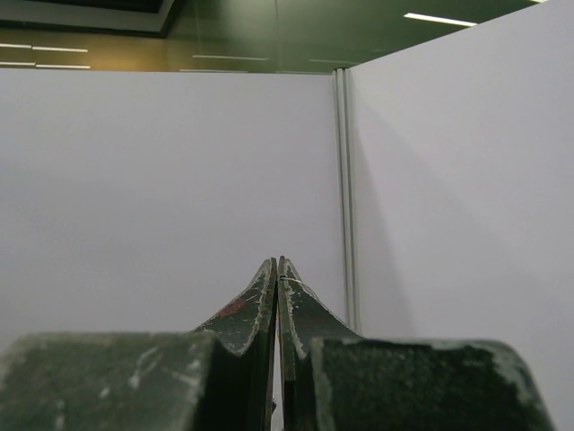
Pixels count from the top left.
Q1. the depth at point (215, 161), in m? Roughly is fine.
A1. 0.81 m

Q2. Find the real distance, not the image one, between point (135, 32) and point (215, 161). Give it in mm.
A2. 2932 mm

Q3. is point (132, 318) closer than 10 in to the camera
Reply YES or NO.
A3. NO

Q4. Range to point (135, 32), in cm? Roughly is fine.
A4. 305 cm

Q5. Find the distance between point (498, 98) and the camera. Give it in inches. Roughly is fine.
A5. 23 in

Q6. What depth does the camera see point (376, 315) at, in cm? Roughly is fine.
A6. 95 cm

